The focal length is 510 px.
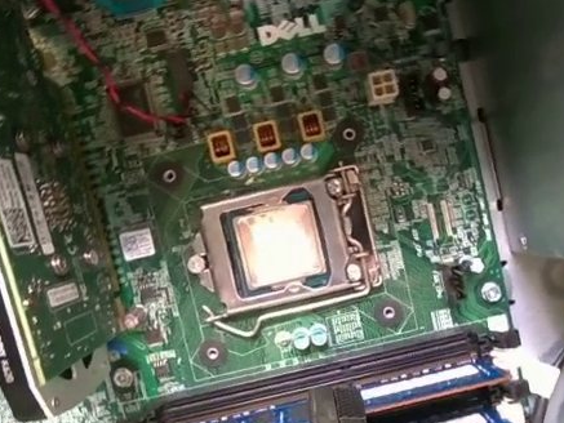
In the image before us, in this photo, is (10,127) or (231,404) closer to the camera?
(10,127)

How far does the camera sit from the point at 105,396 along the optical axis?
209 millimetres

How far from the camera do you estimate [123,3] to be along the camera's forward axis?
0.205m

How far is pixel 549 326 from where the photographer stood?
0.217m

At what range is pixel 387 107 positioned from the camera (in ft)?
0.689

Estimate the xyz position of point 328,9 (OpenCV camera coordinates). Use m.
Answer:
(0.019, -0.081, 0.211)

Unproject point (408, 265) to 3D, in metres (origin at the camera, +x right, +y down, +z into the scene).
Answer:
(0.052, 0.022, 0.209)

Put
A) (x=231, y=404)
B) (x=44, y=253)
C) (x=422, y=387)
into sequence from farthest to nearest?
(x=231, y=404) > (x=422, y=387) > (x=44, y=253)

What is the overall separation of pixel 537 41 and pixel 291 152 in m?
0.093

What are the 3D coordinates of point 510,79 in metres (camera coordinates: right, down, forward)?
(0.084, -0.048, 0.189)

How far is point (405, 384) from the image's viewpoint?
0.184 meters

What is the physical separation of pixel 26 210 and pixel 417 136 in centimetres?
14.6

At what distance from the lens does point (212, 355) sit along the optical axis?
0.686ft

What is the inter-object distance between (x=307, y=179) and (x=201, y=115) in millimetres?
50

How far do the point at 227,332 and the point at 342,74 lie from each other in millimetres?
115

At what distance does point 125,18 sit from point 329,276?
133mm

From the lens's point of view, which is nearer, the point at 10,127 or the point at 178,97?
the point at 10,127

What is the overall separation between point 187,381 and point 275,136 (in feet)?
0.351

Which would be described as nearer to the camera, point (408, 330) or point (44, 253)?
point (44, 253)

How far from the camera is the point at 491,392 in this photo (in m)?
0.193

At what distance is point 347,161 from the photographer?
0.688ft

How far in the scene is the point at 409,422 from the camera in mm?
195

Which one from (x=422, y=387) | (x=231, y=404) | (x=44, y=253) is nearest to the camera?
(x=44, y=253)
